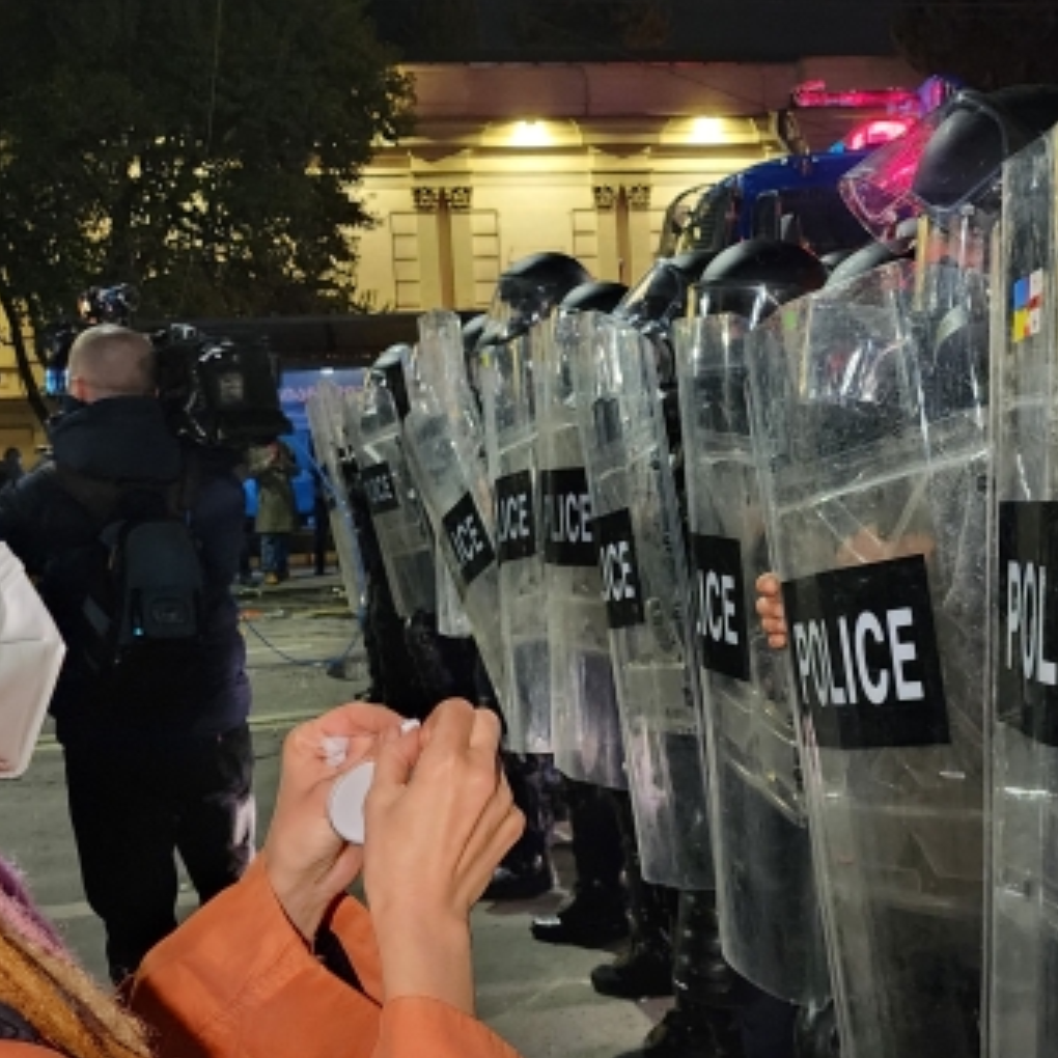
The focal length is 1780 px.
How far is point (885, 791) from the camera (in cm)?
193.6
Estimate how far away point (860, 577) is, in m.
1.96
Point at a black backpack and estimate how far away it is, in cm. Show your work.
Position in the image: (138, 567)
Opposite edges: (132, 483), (144, 658)
Size in pixels = √((144 - 132)² + (658 - 483)²) = 175 px
True size ≈ 33.2 cm
Distance = focal length × true size / size in pixels = 1780 × 33.2 / 175 = 337.7 cm
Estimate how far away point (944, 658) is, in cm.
189.4
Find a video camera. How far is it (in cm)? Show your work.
Position in the image: (194, 371)
Opposite edges: (79, 322), (290, 418)
Size in pixels = √((290 - 79)² + (418 - 322)²) = 232 px
True size ≈ 48.9 cm
Distance = focal length × true size / size in pixels = 1780 × 48.9 / 232 = 375.2 cm
